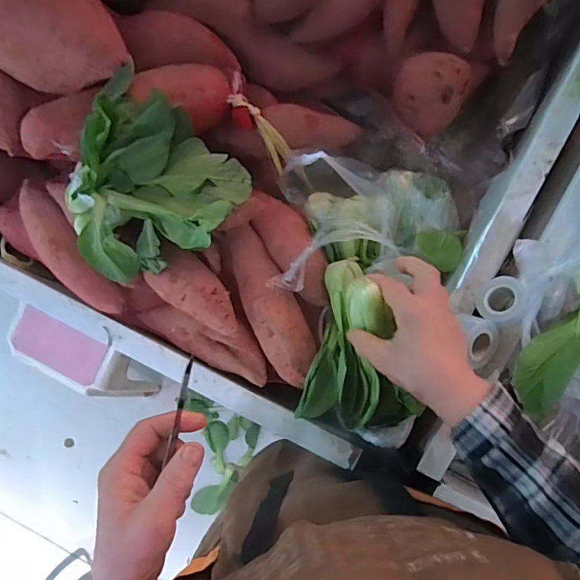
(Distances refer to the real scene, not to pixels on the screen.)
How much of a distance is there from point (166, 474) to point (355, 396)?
0.747 feet

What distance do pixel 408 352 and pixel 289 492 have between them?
0.647 feet

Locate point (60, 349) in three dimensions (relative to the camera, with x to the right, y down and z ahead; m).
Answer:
(-0.543, 0.152, 1.082)

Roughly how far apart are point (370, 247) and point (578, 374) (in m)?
0.255

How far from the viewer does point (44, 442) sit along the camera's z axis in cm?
147.2

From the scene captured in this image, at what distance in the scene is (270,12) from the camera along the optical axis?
547 mm

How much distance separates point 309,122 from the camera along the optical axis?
1.844 ft

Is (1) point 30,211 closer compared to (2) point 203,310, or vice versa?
(2) point 203,310

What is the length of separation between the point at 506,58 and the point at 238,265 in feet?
1.227

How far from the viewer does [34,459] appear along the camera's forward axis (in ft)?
4.816

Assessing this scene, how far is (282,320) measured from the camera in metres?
0.489

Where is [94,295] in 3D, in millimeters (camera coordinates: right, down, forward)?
(-222, 13, 532)

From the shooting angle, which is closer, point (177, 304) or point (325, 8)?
point (177, 304)

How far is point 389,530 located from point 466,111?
1.874 ft

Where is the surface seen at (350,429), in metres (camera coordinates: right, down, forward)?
(0.065, 0.154, 0.472)

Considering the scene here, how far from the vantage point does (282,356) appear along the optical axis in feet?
1.593

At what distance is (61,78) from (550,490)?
589 millimetres

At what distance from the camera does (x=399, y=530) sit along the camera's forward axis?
281 millimetres

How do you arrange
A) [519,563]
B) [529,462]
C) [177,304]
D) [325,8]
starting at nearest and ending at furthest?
[519,563] < [529,462] < [177,304] < [325,8]

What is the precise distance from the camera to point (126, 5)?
53.6 centimetres

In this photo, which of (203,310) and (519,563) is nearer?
(519,563)

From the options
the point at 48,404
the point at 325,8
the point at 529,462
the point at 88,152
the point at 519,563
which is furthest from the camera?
the point at 48,404

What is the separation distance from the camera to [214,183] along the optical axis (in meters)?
0.484
